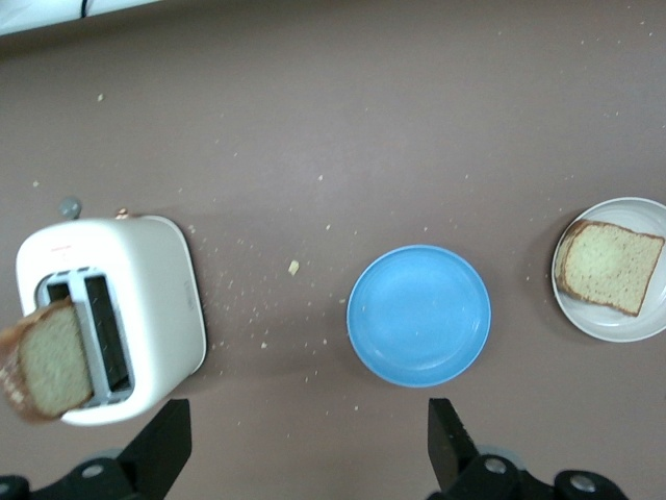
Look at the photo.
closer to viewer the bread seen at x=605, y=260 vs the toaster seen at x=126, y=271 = The toaster.
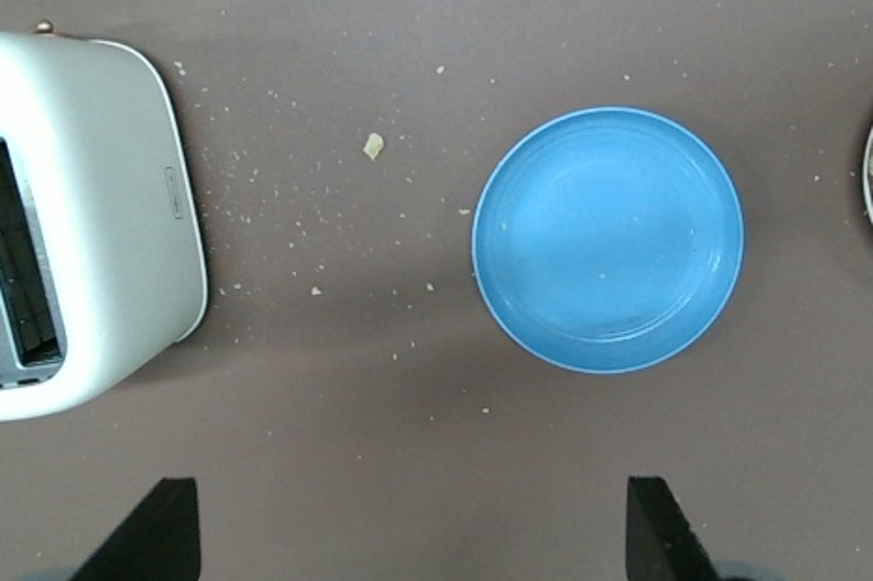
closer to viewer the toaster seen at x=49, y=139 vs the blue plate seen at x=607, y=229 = The toaster.
